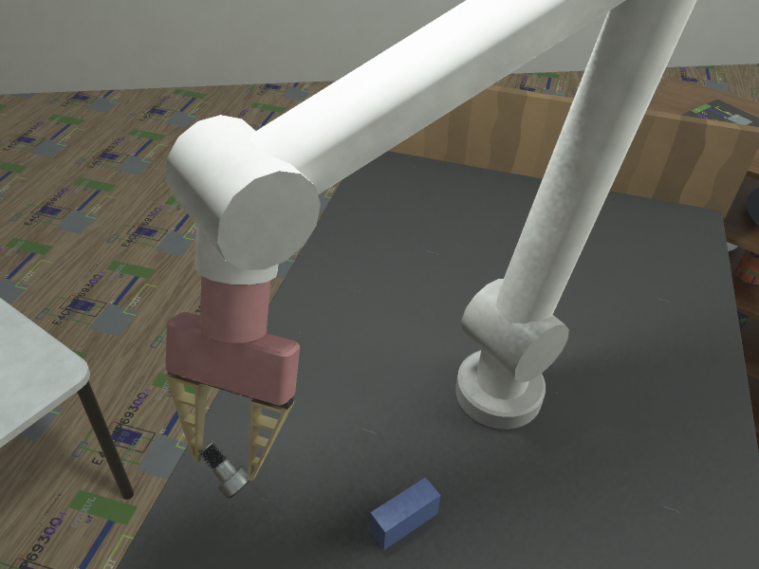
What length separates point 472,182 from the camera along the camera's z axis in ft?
4.44

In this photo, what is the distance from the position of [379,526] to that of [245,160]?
458mm

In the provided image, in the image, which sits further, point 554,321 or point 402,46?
point 554,321

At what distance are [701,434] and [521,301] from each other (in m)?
0.35

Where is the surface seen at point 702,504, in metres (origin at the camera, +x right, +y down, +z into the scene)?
(0.404, 0.275, 0.848)

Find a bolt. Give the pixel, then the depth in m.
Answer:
(225, 470), 0.660 m

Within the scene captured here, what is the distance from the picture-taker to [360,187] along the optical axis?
1329 mm

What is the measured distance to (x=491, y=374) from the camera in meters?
0.89

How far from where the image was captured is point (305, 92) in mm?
3179

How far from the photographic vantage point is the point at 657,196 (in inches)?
52.30

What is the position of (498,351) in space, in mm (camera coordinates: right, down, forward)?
(147, 83, 838)

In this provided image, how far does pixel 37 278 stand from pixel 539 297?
6.236ft

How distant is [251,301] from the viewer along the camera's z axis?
581 mm

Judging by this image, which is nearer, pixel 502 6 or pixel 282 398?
pixel 502 6

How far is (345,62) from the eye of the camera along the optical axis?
10.565ft

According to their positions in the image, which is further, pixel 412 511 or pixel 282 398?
pixel 412 511

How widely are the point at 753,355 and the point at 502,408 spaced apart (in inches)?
39.73

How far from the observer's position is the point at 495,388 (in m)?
0.90
